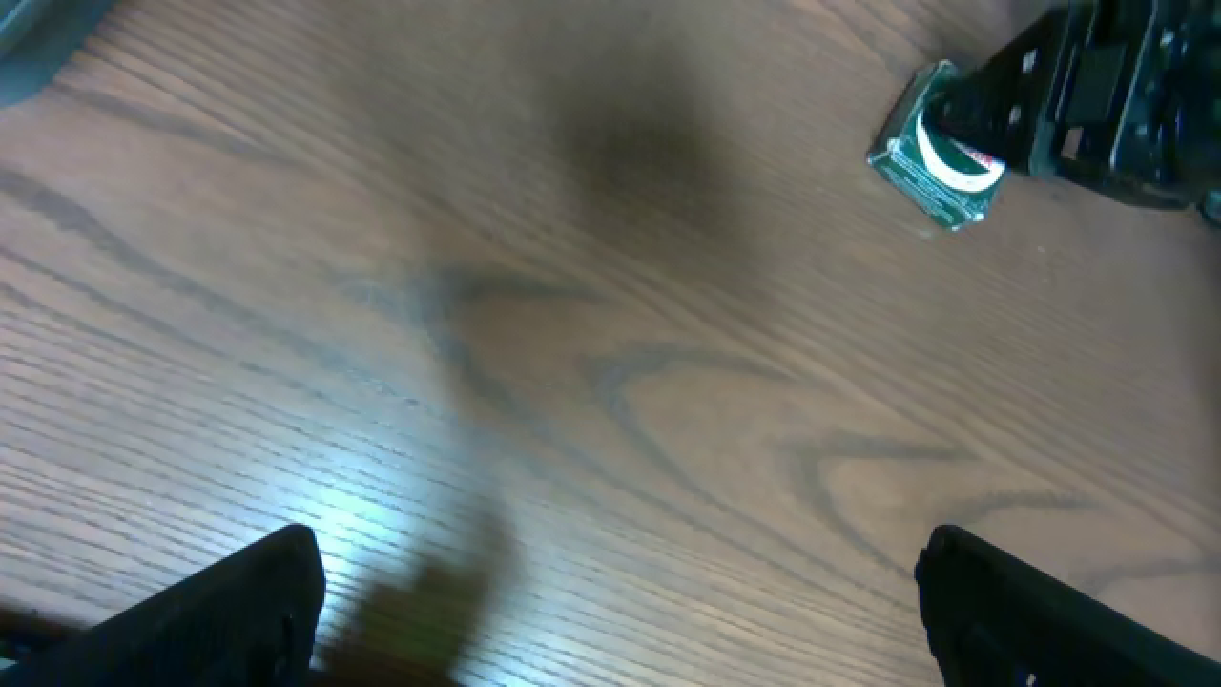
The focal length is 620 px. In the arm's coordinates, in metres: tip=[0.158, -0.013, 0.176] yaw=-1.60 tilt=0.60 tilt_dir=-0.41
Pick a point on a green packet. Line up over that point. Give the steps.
Green packet: at (935, 168)
Where the gripper would land: (507, 458)
Error right in the picture ≈ 0.208 m
Error up in the picture ≈ 0.143 m
Picture right, in the arm's axes = (cos(yaw), sin(yaw)) = (cos(-1.60), sin(-1.60)) = (-0.029, -1.000)
Picture up, in the arm's axes = (-sin(yaw), cos(yaw)) = (1.000, -0.029)
Move = error right × picture right + error up × picture up = 0.208 × (-0.029, -1.000) + 0.143 × (1.000, -0.029) = (0.137, -0.212) m
Goal = tip + move = (0.158, -0.013) + (0.137, -0.212) = (0.295, -0.225) m
Distance to move = √(0.137² + (-0.212)²) = 0.252 m
Lined up before moving (within 0.02 m)? 0.252 ≥ 0.02, so no
